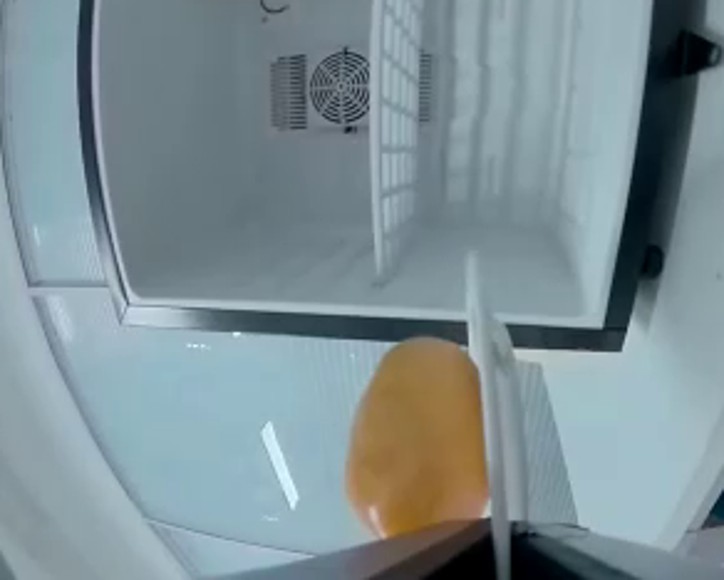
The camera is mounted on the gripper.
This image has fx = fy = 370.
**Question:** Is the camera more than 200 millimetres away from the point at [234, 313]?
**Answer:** Yes.

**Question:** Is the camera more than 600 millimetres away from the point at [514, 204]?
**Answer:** No.

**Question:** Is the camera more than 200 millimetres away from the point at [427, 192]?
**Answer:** Yes.

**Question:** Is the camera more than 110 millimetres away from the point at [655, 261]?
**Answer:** Yes.

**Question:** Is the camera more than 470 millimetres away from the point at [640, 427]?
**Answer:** No.

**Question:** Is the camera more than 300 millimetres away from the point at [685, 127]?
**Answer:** No.

